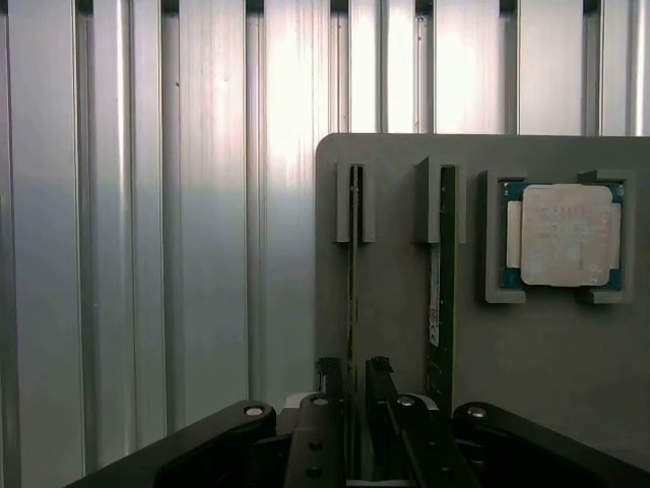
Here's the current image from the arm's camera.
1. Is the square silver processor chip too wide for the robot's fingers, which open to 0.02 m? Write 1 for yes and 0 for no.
1
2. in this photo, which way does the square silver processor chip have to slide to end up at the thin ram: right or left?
Left.
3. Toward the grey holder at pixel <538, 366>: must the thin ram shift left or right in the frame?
Right.
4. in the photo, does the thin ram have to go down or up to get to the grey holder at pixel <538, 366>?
Down.
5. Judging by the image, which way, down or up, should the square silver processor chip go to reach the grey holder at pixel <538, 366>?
Down.
